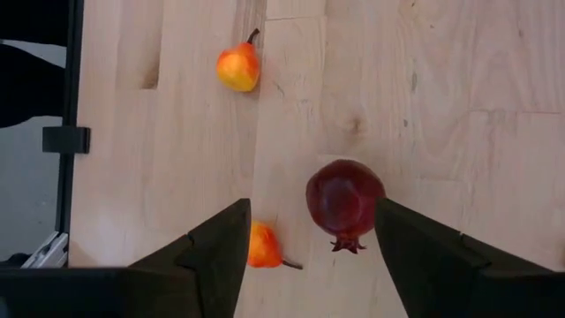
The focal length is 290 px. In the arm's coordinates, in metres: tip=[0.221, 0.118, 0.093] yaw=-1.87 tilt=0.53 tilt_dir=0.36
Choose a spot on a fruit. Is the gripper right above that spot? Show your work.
Fruit: pixel (344, 186)
Going straight down, the gripper lands at: (334, 199)
Error right in the image ≈ 0.005 m
Error up in the image ≈ 0.007 m
Image right, in the arm's axes = (cos(yaw), sin(yaw)) = (cos(-1.87), sin(-1.87)) = (-0.295, -0.956)
Image up, in the arm's axes = (-sin(yaw), cos(yaw)) = (0.956, -0.295)
Move = error right × image right + error up × image up = 0.005 × (-0.295, -0.956) + 0.007 × (0.956, -0.295) = (0.005, -0.007) m
Goal = tip + move = (0.221, 0.118) + (0.005, -0.007) = (0.226, 0.111) m
Length of the move = √(0.005² + (-0.007)²) = 0.009 m
Lined up (within 0.02 m)? 0.009 < 0.02, so yes
